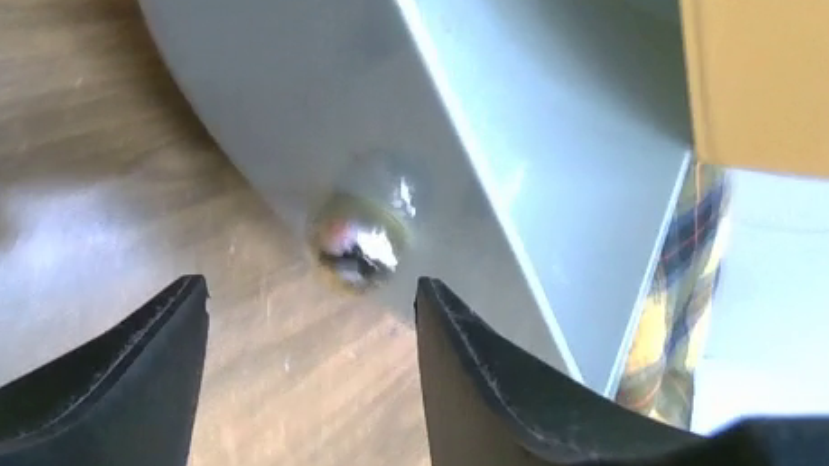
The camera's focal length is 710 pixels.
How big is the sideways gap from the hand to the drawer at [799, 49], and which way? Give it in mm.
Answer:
right 138 millimetres
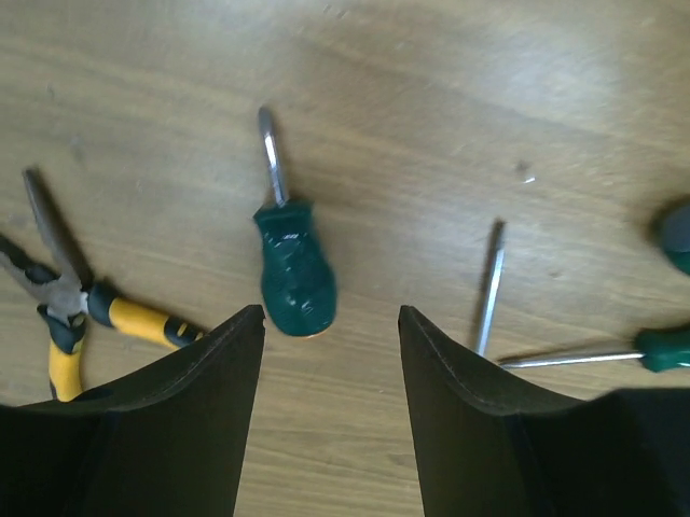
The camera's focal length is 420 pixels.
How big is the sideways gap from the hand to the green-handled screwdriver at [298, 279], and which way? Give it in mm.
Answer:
left 14 millimetres
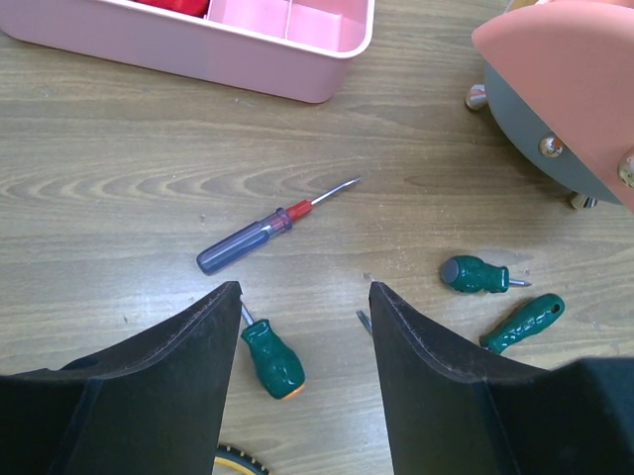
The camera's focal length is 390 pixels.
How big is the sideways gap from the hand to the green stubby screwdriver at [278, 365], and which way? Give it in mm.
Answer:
left 23 millimetres
